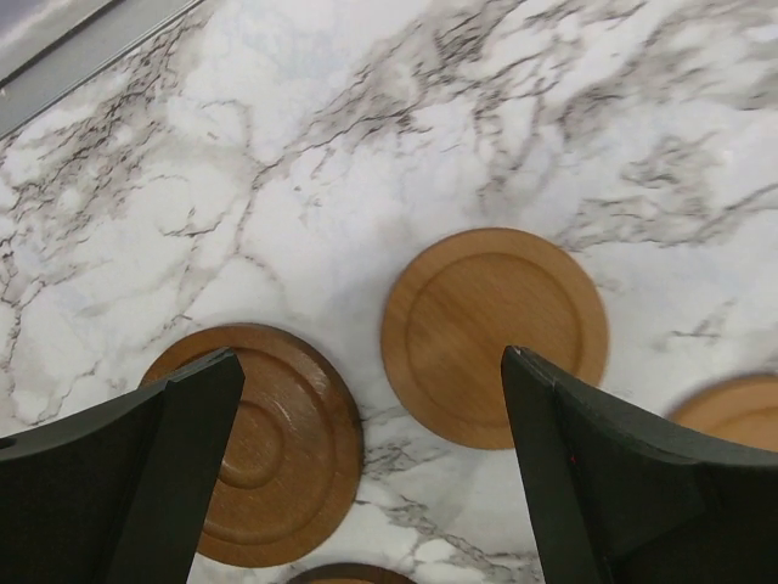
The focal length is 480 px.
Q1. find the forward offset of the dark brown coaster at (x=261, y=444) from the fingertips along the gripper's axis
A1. around 6 millimetres

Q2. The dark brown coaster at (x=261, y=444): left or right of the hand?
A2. left

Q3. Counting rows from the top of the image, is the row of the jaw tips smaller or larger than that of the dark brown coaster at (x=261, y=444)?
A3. smaller

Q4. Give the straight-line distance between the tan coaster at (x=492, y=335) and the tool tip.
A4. around 63 millimetres

